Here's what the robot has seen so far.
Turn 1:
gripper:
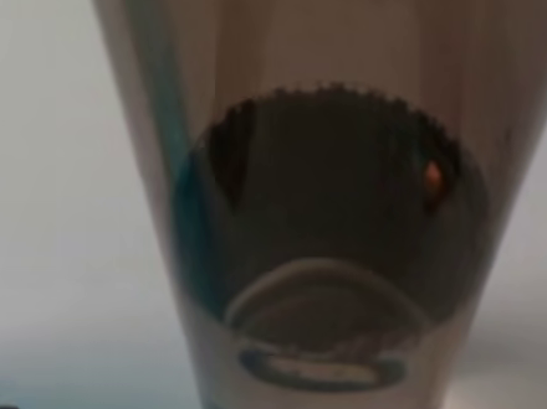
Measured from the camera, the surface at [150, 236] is 26 cm away.
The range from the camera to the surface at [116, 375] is 23 cm.
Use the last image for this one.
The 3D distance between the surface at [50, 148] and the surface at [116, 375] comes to 10 cm.
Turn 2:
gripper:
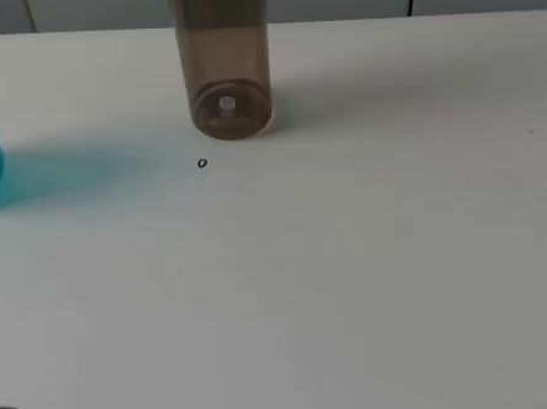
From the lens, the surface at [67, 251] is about 49 cm away.
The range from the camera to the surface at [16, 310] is 46 cm.
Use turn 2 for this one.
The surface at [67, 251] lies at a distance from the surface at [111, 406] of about 12 cm.
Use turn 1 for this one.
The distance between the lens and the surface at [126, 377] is 22 cm.
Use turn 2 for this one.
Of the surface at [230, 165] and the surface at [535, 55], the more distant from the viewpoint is the surface at [535, 55].
